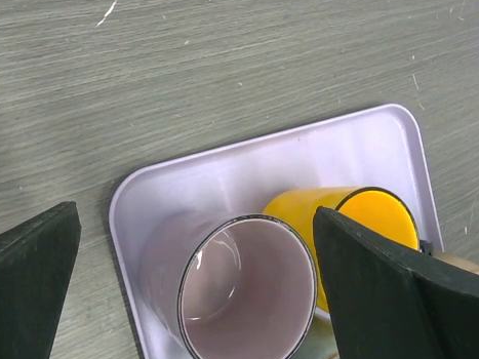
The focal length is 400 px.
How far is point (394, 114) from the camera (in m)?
0.384
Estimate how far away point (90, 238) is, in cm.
27.0
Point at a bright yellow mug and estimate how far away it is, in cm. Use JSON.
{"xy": [375, 207], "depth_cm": 27.1}
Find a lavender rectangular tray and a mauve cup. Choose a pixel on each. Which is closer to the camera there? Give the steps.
Lavender rectangular tray: pixel (370, 146), depth ≈ 37.4 cm
Mauve cup: pixel (229, 281), depth ≈ 29.7 cm
Compare the depths: 29.7 < 37.4
Closer: mauve cup
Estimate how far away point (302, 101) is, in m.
0.347
